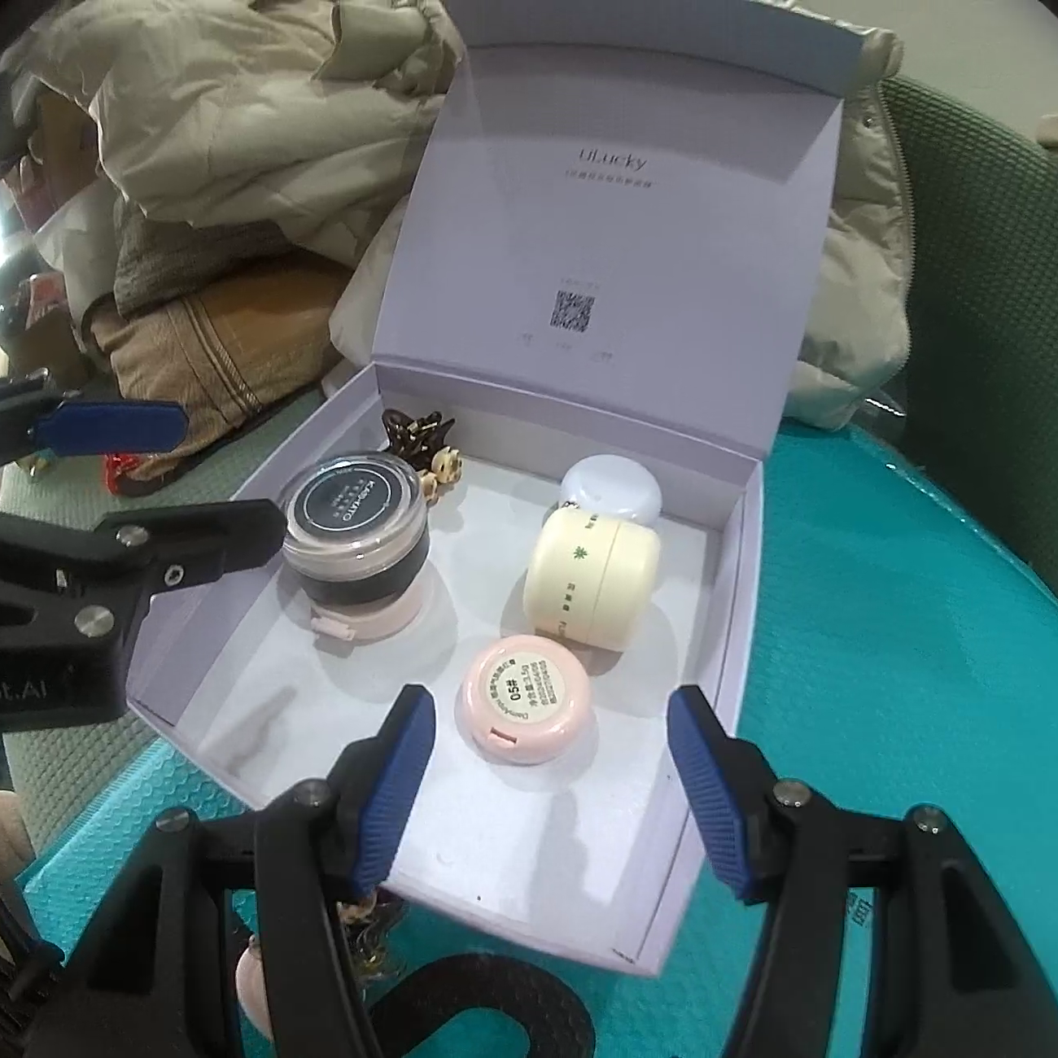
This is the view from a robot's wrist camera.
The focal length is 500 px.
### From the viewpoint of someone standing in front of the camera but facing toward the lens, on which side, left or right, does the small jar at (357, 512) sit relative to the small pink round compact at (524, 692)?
Right

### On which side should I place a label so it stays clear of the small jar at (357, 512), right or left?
Right

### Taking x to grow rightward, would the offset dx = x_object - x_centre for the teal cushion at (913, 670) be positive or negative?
Positive

